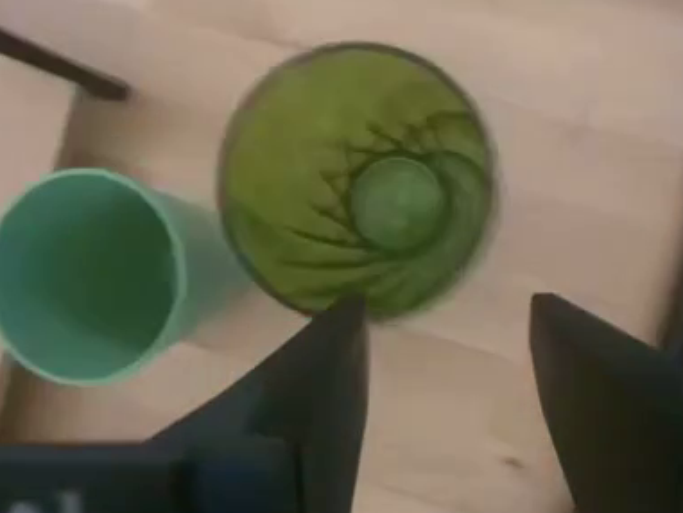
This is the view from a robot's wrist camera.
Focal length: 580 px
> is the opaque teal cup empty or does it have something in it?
It looks empty.
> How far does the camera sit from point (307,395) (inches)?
2.8 inches
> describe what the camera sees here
A wrist-camera view looking down past dark gripper fingers at a see-through green glass with swirled ridges and a teal cup on a pale wood surface.
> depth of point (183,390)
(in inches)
14.3 inches
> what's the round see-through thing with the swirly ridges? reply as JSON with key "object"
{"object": "green glass"}
